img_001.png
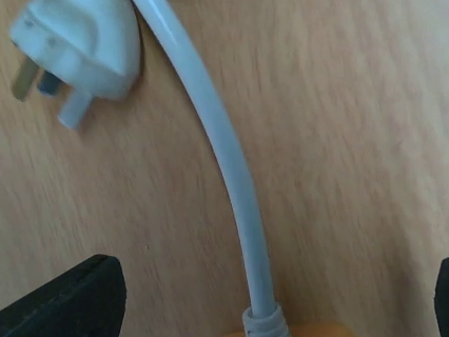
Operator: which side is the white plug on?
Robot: left
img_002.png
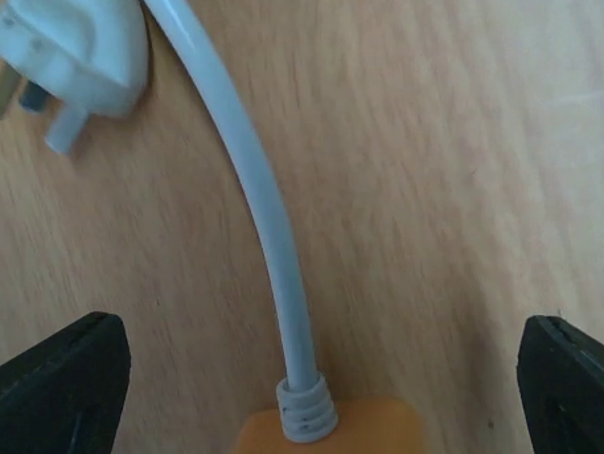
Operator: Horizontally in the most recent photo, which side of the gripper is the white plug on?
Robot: left
